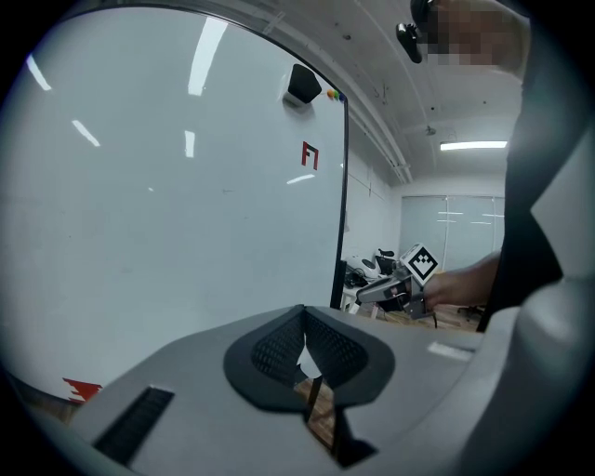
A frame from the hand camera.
Q1. Of the spot at [217, 267] and the spot at [269, 175], is the latter farther from the camera?
(a) No (b) Yes
A1. (b)

Q2. Of the spot at [413, 204] and the spot at [223, 148], is the latter farther from the camera?
(a) Yes (b) No
A2. (b)

Q3. Of the spot at [243, 311] and the spot at [357, 233], is the latter farther from the camera?
(a) No (b) Yes
A3. (b)

Q4. Check whether the distance from the camera to the spot at [278, 362] exceeds 3 cm.
(a) Yes (b) No
A4. (a)

Q5. Give an estimate of the distance between the spot at [413, 204] and the spot at [269, 175].
(a) 388 cm (b) 193 cm
A5. (a)

